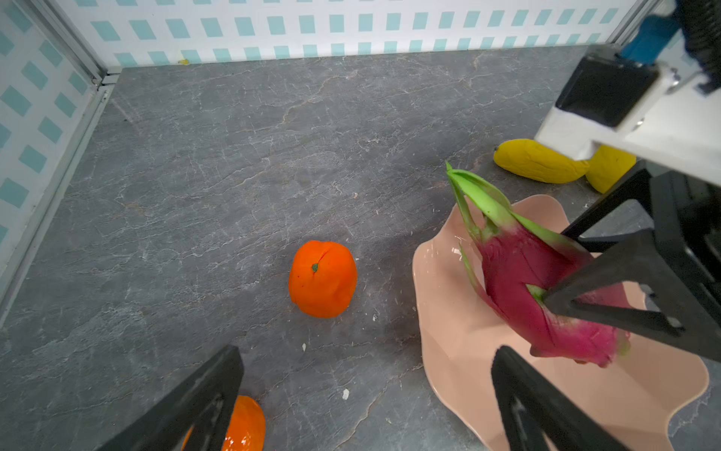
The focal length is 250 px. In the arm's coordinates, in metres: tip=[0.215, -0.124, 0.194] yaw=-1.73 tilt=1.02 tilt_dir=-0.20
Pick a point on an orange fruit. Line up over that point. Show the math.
Orange fruit: pixel (324, 273)
Going straight down, the gripper lands at: (349, 378)
Error right in the image ~ -0.027 m
Error up in the image ~ 0.078 m
Image right, in the arm's axes = (cos(yaw), sin(yaw)) = (cos(-1.73), sin(-1.73)) = (-0.159, -0.987)
Image up, in the arm's axes = (-sin(yaw), cos(yaw)) = (0.987, -0.159)
Move = error right * image right + error up * image up = -0.027 * (-0.159, -0.987) + 0.078 * (0.987, -0.159) = (0.081, 0.014) m
Target = tip + move = (0.215, -0.124) + (0.081, 0.014) = (0.296, -0.110) m
Length of the move = sqrt(0.081**2 + 0.014**2) = 0.082 m
Lined up before the move (within 0.02 m)? 0.082 >= 0.02, so no
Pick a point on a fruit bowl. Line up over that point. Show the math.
Fruit bowl: pixel (632, 395)
Going straight down, the gripper lands at: (349, 378)
Error right in the image ~ 0.253 m
Error up in the image ~ -0.017 m
Image right, in the arm's axes = (cos(yaw), sin(yaw)) = (cos(-1.73), sin(-1.73)) = (-0.159, -0.987)
Image up, in the arm's axes = (-sin(yaw), cos(yaw)) = (0.987, -0.159)
Move = error right * image right + error up * image up = 0.253 * (-0.159, -0.987) + (-0.017) * (0.987, -0.159) = (-0.057, -0.247) m
Target = tip + move = (0.215, -0.124) + (-0.057, -0.247) = (0.158, -0.371) m
Length of the move = sqrt((-0.057)**2 + (-0.247)**2) = 0.253 m
Lined up before the move (within 0.02 m)? 0.253 >= 0.02, so no
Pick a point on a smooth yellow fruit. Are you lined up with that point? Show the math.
Smooth yellow fruit: pixel (522, 157)
Going straight down, the gripper lands at: (349, 378)
Error right in the image ~ 0.247 m
Error up in the image ~ 0.255 m
Image right, in the arm's axes = (cos(yaw), sin(yaw)) = (cos(-1.73), sin(-1.73)) = (-0.159, -0.987)
Image up, in the arm's axes = (-sin(yaw), cos(yaw)) = (0.987, -0.159)
Move = error right * image right + error up * image up = 0.247 * (-0.159, -0.987) + 0.255 * (0.987, -0.159) = (0.212, -0.284) m
Target = tip + move = (0.215, -0.124) + (0.212, -0.284) = (0.427, -0.408) m
Length of the move = sqrt(0.212**2 + (-0.284)**2) = 0.354 m
Lined up (within 0.02 m)? 0.354 >= 0.02, so no
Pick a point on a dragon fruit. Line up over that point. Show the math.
Dragon fruit: pixel (529, 256)
Going straight down, the gripper lands at: (349, 378)
Error right in the image ~ 0.153 m
Error up in the image ~ 0.081 m
Image right, in the arm's axes = (cos(yaw), sin(yaw)) = (cos(-1.73), sin(-1.73)) = (-0.159, -0.987)
Image up, in the arm's axes = (-sin(yaw), cos(yaw)) = (0.987, -0.159)
Move = error right * image right + error up * image up = 0.153 * (-0.159, -0.987) + 0.081 * (0.987, -0.159) = (0.056, -0.164) m
Target = tip + move = (0.215, -0.124) + (0.056, -0.164) = (0.271, -0.288) m
Length of the move = sqrt(0.056**2 + (-0.164)**2) = 0.173 m
Lined up before the move (within 0.02 m)? 0.173 >= 0.02, so no
